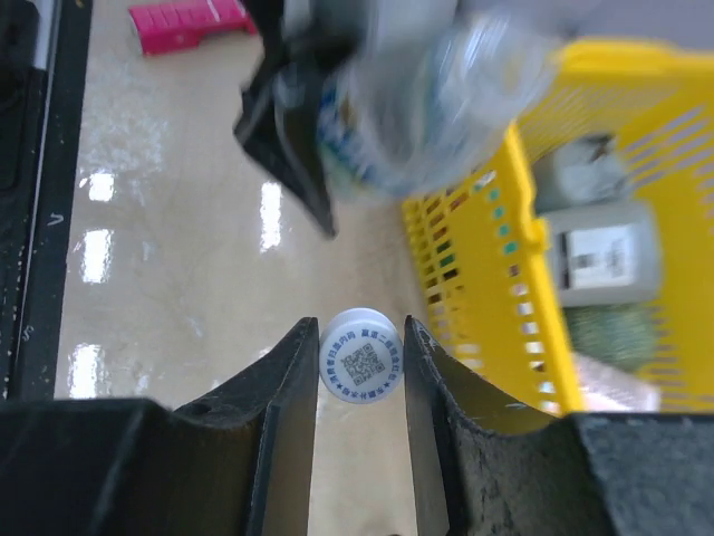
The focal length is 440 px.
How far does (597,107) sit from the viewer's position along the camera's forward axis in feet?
1.472

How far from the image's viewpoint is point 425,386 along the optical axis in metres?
0.088

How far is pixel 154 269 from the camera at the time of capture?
1.442ft

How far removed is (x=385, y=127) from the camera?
0.594 feet

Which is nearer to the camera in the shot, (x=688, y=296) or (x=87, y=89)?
(x=87, y=89)

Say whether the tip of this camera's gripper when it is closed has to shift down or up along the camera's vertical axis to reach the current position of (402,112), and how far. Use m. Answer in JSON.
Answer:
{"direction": "up", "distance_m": 0.081}

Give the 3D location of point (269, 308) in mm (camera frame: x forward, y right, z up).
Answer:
(472, -104, -37)

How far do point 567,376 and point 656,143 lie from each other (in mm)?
357

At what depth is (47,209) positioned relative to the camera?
41.8 centimetres

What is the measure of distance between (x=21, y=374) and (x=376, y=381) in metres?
0.400

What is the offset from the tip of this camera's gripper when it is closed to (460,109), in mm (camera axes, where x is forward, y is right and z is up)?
(12, 36, 79)

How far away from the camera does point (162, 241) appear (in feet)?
1.467

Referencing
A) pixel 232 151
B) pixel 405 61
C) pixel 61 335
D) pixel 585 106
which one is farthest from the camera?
pixel 232 151

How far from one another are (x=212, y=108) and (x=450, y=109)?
1.335 feet

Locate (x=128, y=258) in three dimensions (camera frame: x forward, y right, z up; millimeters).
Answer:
(433, -235, 16)

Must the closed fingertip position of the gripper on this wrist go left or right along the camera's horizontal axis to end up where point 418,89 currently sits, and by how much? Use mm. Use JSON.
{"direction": "right", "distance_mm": 21}

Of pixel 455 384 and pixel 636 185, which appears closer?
pixel 455 384

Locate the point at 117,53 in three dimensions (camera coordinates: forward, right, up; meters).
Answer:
(0.466, -0.267, 0.238)

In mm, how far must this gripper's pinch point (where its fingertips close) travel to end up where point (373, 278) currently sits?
372

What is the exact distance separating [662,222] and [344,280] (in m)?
0.378

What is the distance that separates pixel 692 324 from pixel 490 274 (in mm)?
296

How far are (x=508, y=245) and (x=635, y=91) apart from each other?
0.783ft

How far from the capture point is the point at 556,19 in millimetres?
720

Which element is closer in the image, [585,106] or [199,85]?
[585,106]

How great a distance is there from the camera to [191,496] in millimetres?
34

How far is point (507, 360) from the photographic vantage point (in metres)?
0.379

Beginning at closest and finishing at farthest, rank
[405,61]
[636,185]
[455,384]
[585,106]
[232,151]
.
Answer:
[455,384] < [405,61] < [585,106] < [232,151] < [636,185]
